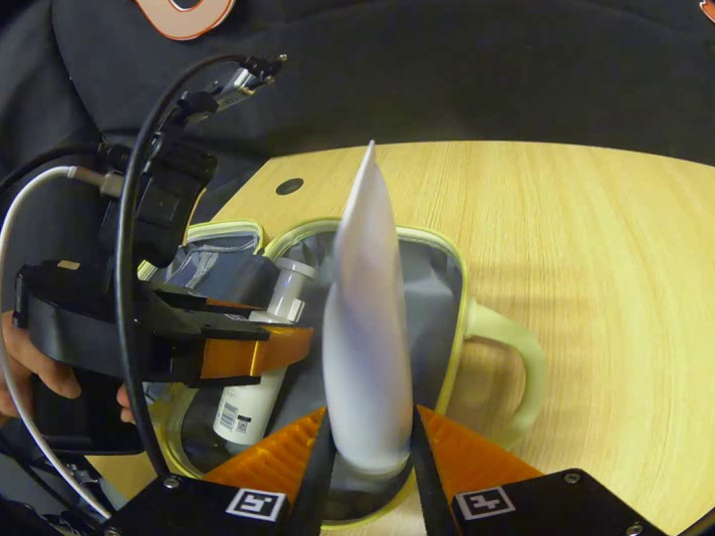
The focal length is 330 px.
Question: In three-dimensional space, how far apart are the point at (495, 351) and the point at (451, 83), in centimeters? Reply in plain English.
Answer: A straight line from the point at (495, 351) to the point at (451, 83) would be 38.4cm long.

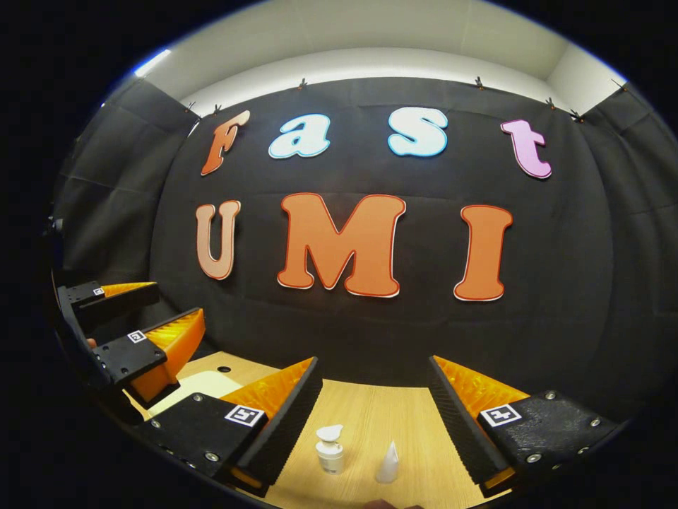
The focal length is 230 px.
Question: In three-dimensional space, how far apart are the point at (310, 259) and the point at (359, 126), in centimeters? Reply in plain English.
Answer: A straight line from the point at (310, 259) to the point at (359, 126) would be 47.4cm long.

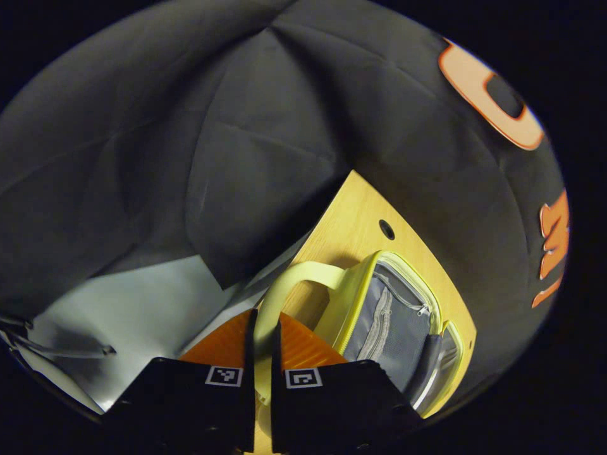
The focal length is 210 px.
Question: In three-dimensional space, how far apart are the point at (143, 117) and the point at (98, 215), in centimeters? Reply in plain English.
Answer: A straight line from the point at (143, 117) to the point at (98, 215) would be 30.7cm long.

